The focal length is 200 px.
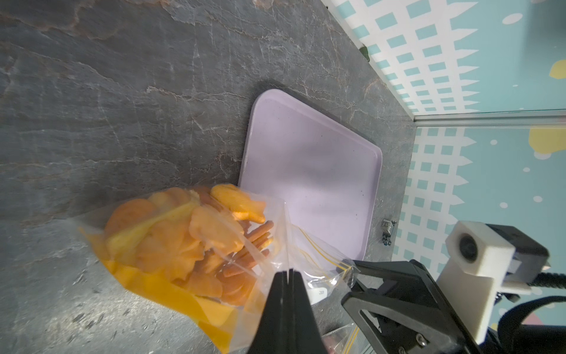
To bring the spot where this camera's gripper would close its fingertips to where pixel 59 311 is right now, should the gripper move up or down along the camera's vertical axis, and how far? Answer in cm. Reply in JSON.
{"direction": "down", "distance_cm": 4.4}

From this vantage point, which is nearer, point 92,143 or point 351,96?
point 92,143

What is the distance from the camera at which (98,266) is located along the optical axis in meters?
0.154

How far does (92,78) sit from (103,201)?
84 mm

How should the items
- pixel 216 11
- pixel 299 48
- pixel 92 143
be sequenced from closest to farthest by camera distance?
pixel 92 143 → pixel 216 11 → pixel 299 48

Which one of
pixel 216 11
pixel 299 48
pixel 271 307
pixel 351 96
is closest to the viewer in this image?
pixel 271 307

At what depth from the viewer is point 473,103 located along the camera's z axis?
56.0cm

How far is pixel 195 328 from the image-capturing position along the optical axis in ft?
0.712

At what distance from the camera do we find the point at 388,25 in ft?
1.183

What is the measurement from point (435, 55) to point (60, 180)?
1.940ft

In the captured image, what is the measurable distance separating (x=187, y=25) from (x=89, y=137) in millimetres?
116

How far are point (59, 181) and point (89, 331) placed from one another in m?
0.113

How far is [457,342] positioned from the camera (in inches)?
5.83

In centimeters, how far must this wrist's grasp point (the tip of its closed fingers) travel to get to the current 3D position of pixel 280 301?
2.3

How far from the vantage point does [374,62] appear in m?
0.456

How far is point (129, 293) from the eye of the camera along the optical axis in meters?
0.170

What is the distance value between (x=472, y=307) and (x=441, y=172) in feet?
2.107

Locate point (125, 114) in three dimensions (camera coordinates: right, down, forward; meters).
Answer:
(-0.124, -0.042, 0.153)

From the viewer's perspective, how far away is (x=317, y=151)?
0.320m

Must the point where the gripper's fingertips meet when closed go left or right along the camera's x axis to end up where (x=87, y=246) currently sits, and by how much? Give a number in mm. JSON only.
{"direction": "left", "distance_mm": 149}

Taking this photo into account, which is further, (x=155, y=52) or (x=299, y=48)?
(x=299, y=48)

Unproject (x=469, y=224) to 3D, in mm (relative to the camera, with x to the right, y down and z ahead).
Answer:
(153, 41, 164)

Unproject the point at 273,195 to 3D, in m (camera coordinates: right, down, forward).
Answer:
(-0.016, 0.030, 0.266)

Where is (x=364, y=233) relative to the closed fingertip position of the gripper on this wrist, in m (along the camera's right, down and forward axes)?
(0.197, 0.093, 0.394)

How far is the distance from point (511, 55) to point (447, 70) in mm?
99

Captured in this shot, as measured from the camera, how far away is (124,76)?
0.149 meters
